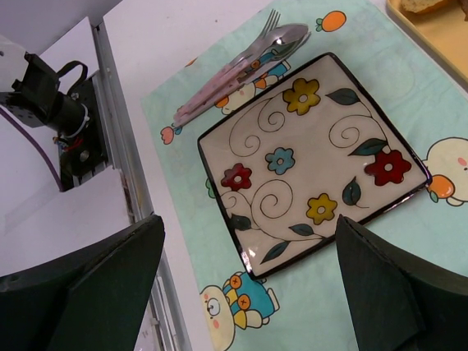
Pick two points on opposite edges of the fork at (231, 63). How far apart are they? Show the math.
Physical size ≈ 19.9 cm
Edge pixels: (187, 112), (279, 13)
Size in the image = √((279 - 187)² + (112 - 13)²) = 135 px
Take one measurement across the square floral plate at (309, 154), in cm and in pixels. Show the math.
Physical size ≈ 21.2 cm
Edge pixels: (222, 210), (384, 114)
Size in the image = √((384 - 222)² + (210 - 114)²) = 188 px
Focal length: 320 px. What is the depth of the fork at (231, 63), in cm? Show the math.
Depth = focal length × physical size / size in the image = 320 × 19.9 / 135 = 47.2 cm
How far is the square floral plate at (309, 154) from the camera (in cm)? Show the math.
Depth = focal length × physical size / size in the image = 320 × 21.2 / 188 = 36.1 cm
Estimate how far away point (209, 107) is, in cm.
46.9
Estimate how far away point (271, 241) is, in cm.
35.5
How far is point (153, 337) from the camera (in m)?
0.383
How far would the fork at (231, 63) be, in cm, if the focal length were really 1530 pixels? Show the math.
Depth = focal length × physical size / size in the image = 1530 × 19.9 / 135 = 225.5 cm
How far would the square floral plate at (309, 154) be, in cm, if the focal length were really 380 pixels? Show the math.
Depth = focal length × physical size / size in the image = 380 × 21.2 / 188 = 42.9 cm
